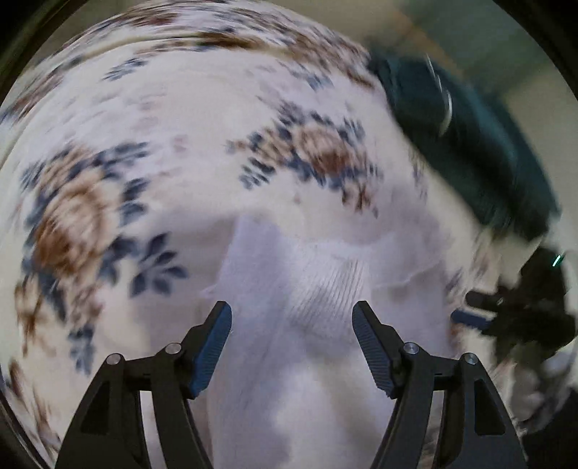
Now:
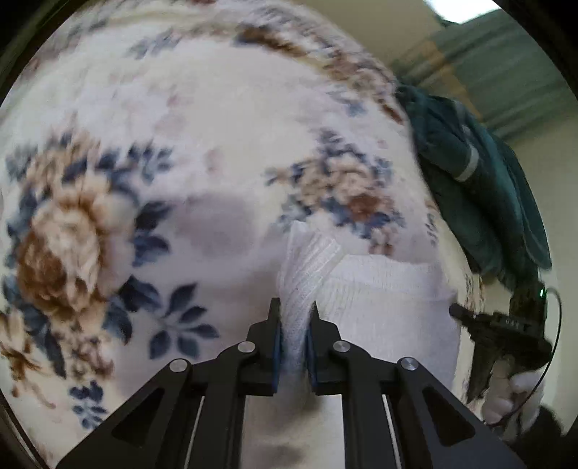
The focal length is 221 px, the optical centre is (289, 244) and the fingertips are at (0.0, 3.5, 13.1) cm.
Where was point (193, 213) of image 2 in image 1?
[165, 182]
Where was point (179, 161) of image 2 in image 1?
[153, 148]
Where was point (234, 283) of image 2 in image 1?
[200, 230]
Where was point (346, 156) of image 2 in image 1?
[310, 122]
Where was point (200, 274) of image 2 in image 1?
[172, 225]
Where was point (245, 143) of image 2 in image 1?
[207, 125]
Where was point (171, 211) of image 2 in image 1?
[148, 183]
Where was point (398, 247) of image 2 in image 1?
[376, 199]
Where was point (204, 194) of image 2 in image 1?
[174, 168]
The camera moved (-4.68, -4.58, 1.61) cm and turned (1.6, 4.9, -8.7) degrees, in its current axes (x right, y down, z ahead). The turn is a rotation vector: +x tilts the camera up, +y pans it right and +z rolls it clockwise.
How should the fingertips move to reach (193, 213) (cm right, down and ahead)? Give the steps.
Match in image 1: (165, 182)
Lens distortion: too large to triangulate
Depth ≈ 14.5 cm
Right of the camera ≈ -6.8 cm
Down from the camera ≈ -2.2 cm
Offset = (right, down, depth) − fingertips = (-6.8, -2.2, 14.5) − (0.0, 3.5, 13.1) = (-6.8, -5.7, 1.4) cm
Between the fingers? no
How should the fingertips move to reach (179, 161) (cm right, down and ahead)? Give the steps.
Match in image 1: (153, 148)
Lens distortion: too large to triangulate
Depth ≈ 14.7 cm
Right of the camera ≈ -8.5 cm
Down from the camera ≈ -6.4 cm
Offset = (right, down, depth) − fingertips = (-8.5, -6.4, 14.7) − (0.0, 3.5, 13.1) = (-8.5, -9.9, 1.6) cm
Between the fingers? no
